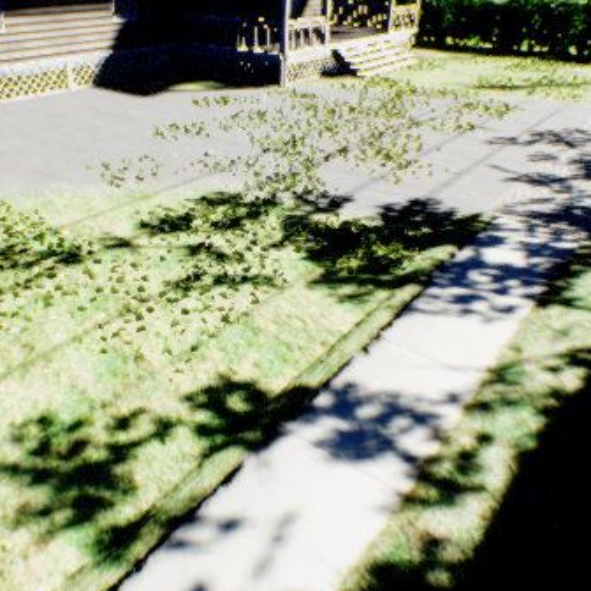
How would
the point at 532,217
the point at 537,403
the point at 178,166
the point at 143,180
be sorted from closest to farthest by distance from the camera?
the point at 537,403 < the point at 532,217 < the point at 143,180 < the point at 178,166

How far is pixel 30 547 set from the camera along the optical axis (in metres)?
4.07

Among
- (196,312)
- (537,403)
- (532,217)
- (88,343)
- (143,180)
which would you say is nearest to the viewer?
(537,403)

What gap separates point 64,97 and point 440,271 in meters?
13.9

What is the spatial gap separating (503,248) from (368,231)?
1.93m

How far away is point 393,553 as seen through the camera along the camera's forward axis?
422 cm

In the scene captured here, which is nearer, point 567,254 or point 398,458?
point 398,458

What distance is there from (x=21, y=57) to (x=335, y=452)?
16.0 metres

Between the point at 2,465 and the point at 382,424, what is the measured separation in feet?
10.9

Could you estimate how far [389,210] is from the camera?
9827 mm

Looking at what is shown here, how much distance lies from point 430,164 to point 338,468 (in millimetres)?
8563

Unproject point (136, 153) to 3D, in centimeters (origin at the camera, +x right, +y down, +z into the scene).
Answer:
(-355, -317, 1196)

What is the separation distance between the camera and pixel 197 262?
786 cm

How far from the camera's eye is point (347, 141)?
43.6 feet

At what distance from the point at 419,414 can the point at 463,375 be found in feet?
2.67

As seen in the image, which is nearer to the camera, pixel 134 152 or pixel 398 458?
pixel 398 458

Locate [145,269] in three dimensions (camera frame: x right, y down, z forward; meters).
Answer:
(-2.10, -0.37, 7.60)

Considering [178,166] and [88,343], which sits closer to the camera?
[88,343]

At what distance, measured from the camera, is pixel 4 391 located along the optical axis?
17.7 feet

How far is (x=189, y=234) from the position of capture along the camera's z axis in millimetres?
8527

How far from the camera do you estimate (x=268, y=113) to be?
15.5 m

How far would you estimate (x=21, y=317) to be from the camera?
21.2 ft

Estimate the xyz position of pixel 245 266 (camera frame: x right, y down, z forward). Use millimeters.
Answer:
(-730, -433, 7846)
